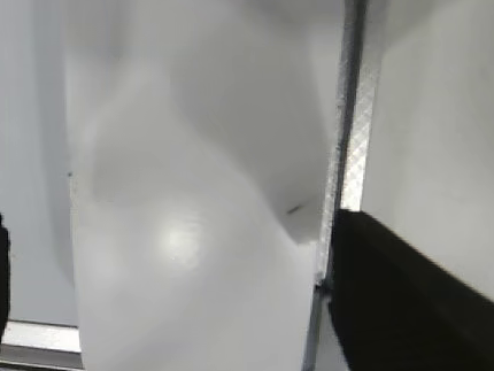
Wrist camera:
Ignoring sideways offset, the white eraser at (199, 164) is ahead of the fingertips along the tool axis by 0.017m.
